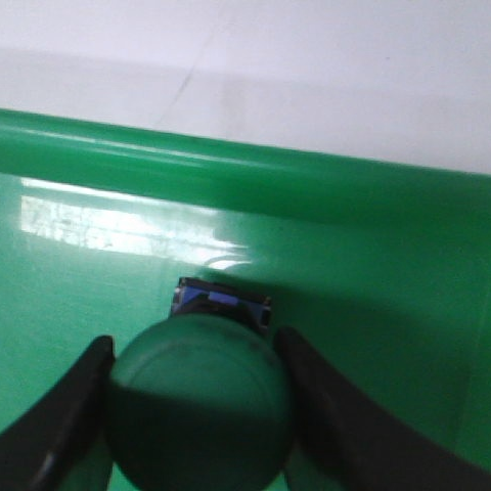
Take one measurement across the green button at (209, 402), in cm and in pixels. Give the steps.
Physical span ~ 3.5 cm
Edge pixels: (107, 402), (292, 402)
Span in pixels = 292 - 107 = 185 px
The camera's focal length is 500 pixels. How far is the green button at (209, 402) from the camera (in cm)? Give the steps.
Depth = focal length * physical span / span in pixels = 500 * 3.5 / 185 = 9.5 cm
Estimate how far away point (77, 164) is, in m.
0.171
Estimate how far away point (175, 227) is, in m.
0.183
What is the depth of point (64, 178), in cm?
18.3
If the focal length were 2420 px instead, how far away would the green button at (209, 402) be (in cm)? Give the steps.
Depth = focal length * physical span / span in pixels = 2420 * 3.5 / 185 = 45.8 cm
